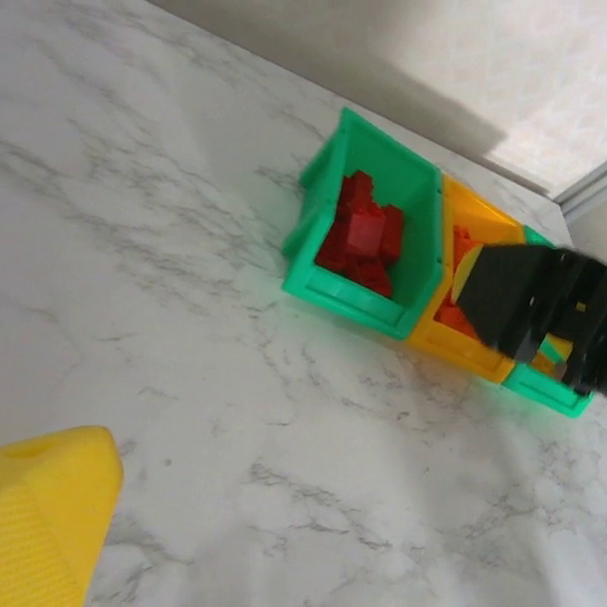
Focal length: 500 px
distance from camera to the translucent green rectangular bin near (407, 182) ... 19.9 inches.
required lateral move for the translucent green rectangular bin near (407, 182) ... Right.
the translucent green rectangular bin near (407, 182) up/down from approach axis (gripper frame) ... 2.8 inches down.
